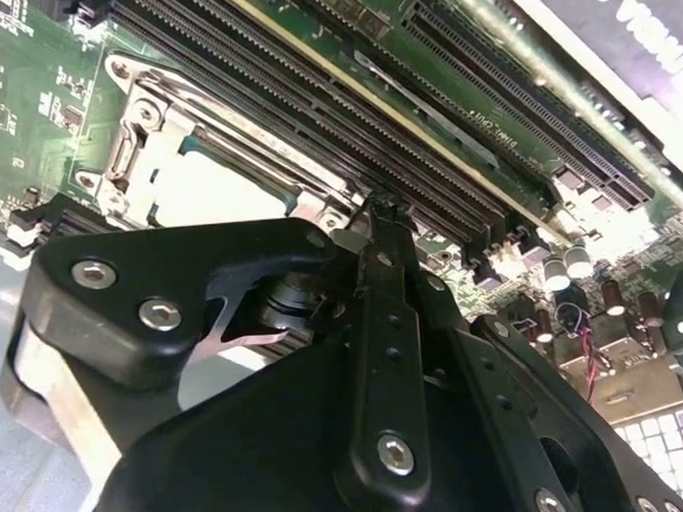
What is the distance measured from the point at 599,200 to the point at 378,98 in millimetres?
77

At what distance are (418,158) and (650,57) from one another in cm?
9.3

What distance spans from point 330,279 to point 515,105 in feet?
0.22

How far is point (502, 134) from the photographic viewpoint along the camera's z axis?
137 mm

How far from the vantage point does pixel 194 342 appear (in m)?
0.07

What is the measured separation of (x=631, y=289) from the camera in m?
0.17

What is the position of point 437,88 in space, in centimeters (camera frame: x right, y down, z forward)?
(2.7, -4.7, 12.9)

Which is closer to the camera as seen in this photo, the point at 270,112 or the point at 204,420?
the point at 204,420

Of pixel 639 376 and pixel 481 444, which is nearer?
pixel 481 444

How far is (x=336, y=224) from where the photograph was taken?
0.540ft

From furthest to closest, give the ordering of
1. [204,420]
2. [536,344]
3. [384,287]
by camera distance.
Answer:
[536,344], [384,287], [204,420]

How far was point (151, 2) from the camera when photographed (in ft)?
0.40

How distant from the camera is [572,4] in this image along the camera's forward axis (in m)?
0.05

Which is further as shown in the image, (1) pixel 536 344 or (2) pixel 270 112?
(1) pixel 536 344

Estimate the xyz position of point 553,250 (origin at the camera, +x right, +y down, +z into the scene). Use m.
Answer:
(0.076, -0.002, 0.164)

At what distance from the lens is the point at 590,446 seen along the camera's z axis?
8.8cm

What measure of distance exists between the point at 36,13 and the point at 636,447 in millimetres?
241

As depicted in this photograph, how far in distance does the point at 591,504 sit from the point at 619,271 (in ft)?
0.36

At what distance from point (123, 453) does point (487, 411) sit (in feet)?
0.18

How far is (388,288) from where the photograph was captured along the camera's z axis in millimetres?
108

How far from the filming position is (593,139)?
4.93 inches

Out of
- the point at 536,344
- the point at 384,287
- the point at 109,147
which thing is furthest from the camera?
the point at 536,344

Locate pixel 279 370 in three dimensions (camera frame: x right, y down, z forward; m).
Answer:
(-0.010, 0.019, 0.076)
